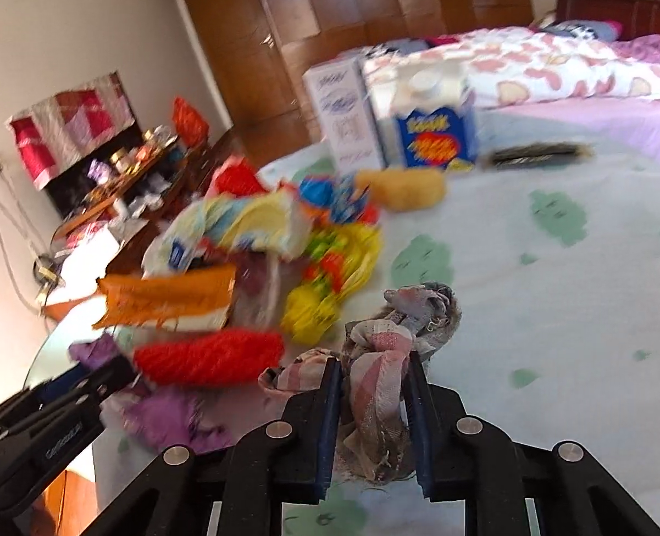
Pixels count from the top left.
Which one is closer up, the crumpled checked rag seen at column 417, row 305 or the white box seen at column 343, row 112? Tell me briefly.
The crumpled checked rag is nearer.
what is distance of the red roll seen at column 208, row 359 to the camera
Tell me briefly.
The depth is 16.8 cm.
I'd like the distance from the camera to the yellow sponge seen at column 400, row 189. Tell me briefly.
Roughly 27.9 cm from the viewpoint.
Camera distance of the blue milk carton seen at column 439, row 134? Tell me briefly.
The blue milk carton seen at column 439, row 134 sits about 30.6 cm away.
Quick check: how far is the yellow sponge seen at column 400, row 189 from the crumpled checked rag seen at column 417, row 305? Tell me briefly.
Close to 17.5 cm.
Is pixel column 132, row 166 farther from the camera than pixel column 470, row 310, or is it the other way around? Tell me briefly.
Pixel column 132, row 166, it's more distant.
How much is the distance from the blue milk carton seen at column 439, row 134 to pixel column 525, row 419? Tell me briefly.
Approximately 27.1 cm.
